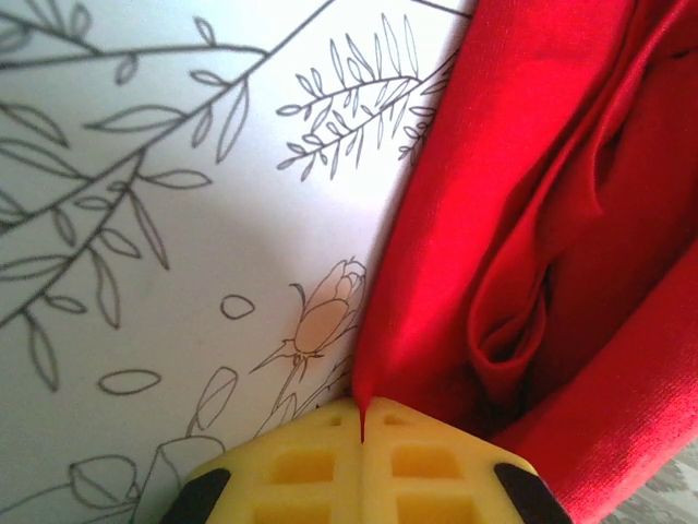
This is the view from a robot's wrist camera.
Camera distance of the bright red cloth t-shirt @ [545, 218]? Answer: 10.2 cm
Camera distance of the spot at [299, 146]? Answer: 5.6 cm
Camera distance of the spot at [329, 62]? Answer: 5.5 cm
Camera distance of the spot at [461, 37]? Answer: 7.7 cm
Camera distance of the spot at [386, 159]? Answer: 7.3 cm
Camera distance of the spot at [395, 373]? Answer: 8.9 cm
